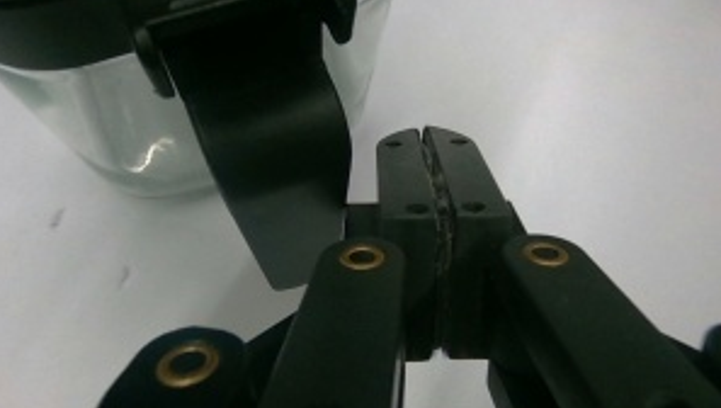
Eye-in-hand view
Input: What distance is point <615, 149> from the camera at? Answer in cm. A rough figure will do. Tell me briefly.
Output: Along the camera's viewing axis, point <615, 149> is 15 centimeters out.
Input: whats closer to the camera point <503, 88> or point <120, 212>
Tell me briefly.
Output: Looking at point <503, 88> and point <120, 212>, the camera sits closer to point <120, 212>.
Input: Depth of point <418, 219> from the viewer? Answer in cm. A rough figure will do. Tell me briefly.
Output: In camera coordinates, point <418, 219> has a depth of 8 centimeters.
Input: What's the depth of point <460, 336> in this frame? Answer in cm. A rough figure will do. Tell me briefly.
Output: The distance from the camera to point <460, 336> is 9 centimeters.
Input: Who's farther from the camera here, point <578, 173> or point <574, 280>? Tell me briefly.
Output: Checking point <578, 173> against point <574, 280>, the farther from the camera turns out to be point <578, 173>.
